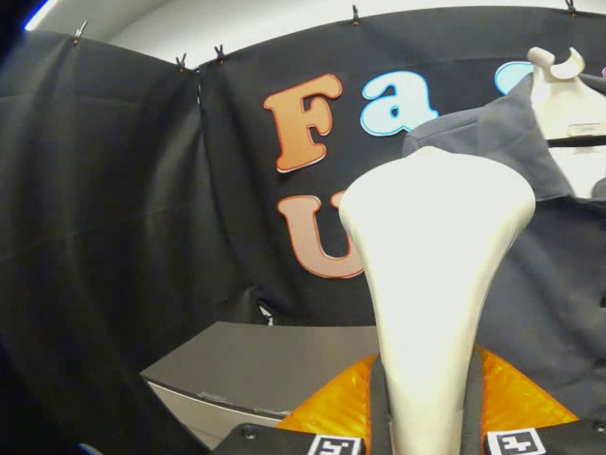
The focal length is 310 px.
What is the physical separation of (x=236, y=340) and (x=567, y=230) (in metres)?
0.695

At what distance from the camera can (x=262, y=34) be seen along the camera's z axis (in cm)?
118.8

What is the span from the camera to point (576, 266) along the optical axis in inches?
8.71

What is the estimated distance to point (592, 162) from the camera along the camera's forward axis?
214mm

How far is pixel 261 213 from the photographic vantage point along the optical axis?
1.193m

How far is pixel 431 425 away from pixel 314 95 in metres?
1.082

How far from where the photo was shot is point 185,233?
1.078m

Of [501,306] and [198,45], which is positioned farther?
[198,45]

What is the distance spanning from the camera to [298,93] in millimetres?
1004

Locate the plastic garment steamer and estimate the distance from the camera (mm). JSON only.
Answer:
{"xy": [429, 299], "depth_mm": 112}

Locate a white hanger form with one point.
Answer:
[572, 111]

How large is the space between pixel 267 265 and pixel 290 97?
71.5 centimetres

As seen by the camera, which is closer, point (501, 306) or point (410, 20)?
point (501, 306)

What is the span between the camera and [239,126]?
1121 millimetres

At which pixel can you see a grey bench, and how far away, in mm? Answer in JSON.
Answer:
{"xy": [249, 367], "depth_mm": 556}

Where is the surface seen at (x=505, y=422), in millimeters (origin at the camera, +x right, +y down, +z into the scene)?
(53, 72, 62)

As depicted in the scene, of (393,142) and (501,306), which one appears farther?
(393,142)

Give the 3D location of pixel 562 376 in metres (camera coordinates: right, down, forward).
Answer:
(0.267, 0.207, 0.220)

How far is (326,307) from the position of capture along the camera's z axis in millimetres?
1180

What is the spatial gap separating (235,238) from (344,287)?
466 mm
